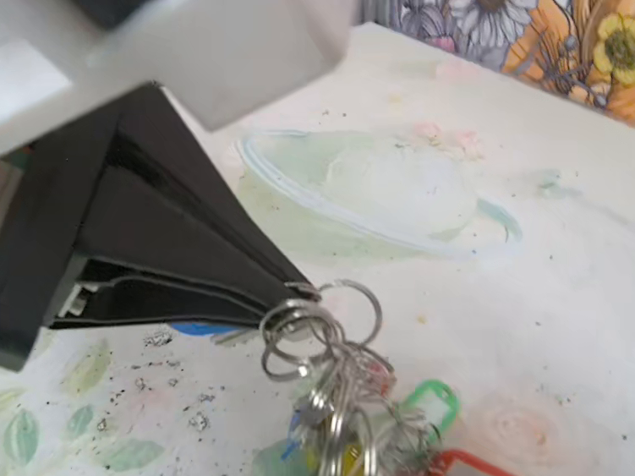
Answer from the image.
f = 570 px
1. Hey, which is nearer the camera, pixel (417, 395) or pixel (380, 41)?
pixel (417, 395)
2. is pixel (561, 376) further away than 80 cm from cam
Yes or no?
no
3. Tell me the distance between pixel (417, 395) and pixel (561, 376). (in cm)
8.2 cm
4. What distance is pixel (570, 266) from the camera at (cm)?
40.4 cm
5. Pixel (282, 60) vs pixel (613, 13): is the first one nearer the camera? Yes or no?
yes
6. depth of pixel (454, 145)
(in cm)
53.3 cm
